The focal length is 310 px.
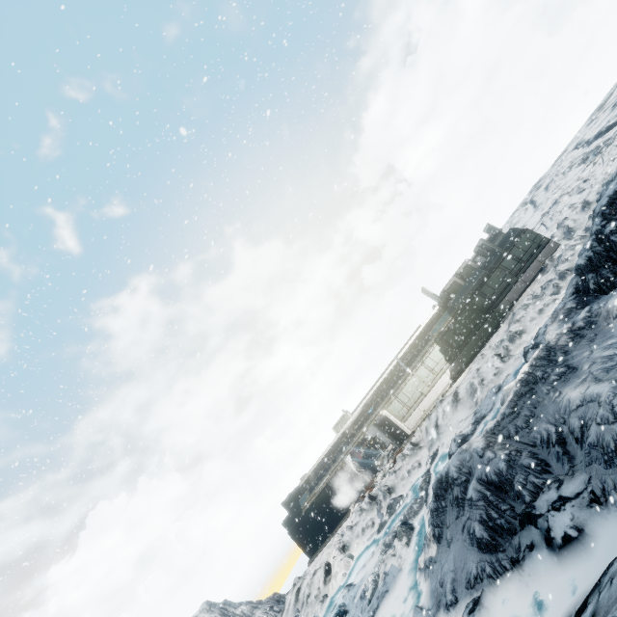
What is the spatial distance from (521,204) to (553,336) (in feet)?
160

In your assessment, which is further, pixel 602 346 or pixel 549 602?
pixel 602 346

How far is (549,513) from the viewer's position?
7.03 meters

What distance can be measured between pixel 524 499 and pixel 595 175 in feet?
108

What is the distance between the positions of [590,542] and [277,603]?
26.6 meters

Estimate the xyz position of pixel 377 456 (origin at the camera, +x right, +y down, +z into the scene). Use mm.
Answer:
(7478, 16055, 33469)

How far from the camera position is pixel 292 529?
89.6 ft

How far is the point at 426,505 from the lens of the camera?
14.7 m

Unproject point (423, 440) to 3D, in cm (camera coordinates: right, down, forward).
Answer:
(839, 958, 2247)

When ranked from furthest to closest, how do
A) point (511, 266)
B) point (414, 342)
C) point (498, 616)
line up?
point (414, 342) → point (511, 266) → point (498, 616)

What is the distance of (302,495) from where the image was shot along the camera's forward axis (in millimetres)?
29422

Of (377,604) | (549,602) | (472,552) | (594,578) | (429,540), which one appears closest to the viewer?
(594,578)

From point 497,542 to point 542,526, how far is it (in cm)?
134

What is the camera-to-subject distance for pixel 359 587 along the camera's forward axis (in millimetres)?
15180

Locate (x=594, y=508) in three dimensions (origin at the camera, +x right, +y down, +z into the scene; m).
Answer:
(5.89, 4.12, 6.36)

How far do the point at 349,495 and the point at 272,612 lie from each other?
9657 mm

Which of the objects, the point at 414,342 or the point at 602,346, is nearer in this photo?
the point at 602,346

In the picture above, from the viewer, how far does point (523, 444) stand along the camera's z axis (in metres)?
8.95

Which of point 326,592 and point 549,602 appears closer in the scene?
point 549,602

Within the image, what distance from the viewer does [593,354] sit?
9.14 metres

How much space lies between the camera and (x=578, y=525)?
252 inches

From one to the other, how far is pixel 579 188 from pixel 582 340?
91.9 ft

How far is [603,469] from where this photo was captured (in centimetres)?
654
